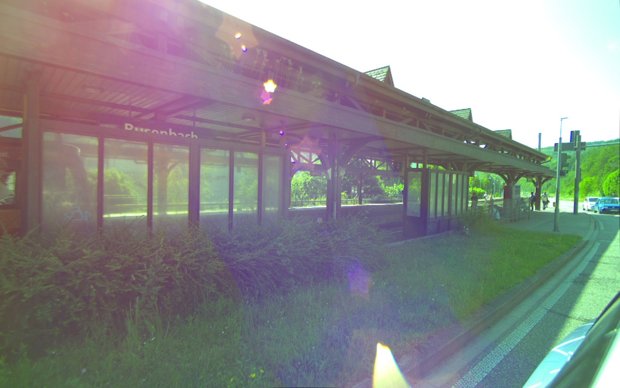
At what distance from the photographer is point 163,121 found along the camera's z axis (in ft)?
22.8

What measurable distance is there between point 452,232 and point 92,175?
9.85 meters

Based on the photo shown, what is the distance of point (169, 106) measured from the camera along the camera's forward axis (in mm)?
5671

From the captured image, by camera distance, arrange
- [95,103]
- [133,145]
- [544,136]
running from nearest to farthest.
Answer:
[133,145]
[95,103]
[544,136]

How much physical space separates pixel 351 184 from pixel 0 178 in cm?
3368

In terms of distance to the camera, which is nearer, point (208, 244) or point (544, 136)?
point (208, 244)

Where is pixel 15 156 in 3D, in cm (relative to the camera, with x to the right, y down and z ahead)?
(-931, -104, 1027)

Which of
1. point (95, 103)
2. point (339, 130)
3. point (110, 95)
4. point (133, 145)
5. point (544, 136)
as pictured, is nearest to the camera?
point (133, 145)

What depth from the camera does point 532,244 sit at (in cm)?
846

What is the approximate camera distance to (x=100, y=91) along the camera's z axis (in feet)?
14.6

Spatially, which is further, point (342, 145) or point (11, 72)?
point (342, 145)

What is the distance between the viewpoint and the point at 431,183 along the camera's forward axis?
10.6 metres

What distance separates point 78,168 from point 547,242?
404 inches

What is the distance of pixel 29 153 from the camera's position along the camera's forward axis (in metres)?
3.51

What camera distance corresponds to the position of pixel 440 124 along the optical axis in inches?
550

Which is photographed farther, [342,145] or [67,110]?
[342,145]

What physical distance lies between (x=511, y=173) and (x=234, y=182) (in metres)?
23.5

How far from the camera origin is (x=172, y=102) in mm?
5116

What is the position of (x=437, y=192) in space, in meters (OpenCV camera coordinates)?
(4.49, 0.09, 10.99)

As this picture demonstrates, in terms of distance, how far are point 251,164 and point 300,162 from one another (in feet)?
63.9

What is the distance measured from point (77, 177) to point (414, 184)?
31.4 ft

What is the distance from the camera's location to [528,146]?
23244mm

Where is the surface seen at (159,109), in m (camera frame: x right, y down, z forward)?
(-2.56, -1.36, 5.60)
